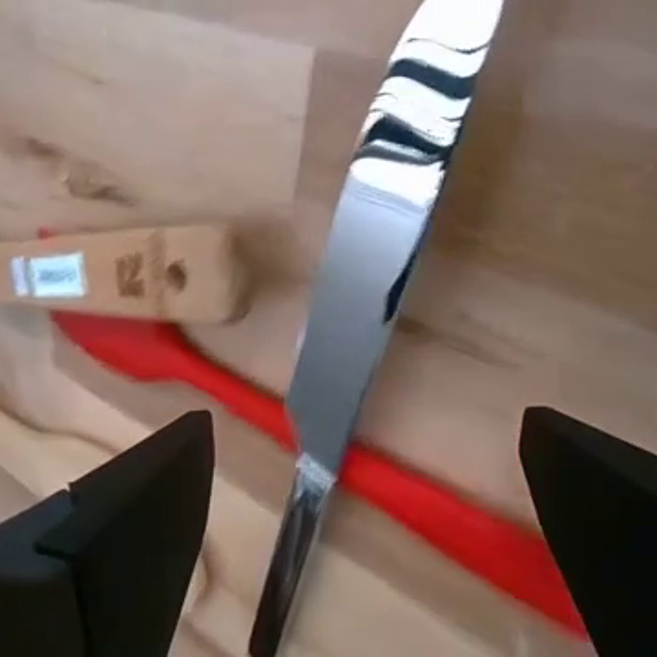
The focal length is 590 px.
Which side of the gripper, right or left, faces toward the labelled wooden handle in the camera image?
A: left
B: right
A
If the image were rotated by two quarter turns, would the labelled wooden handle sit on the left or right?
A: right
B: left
A
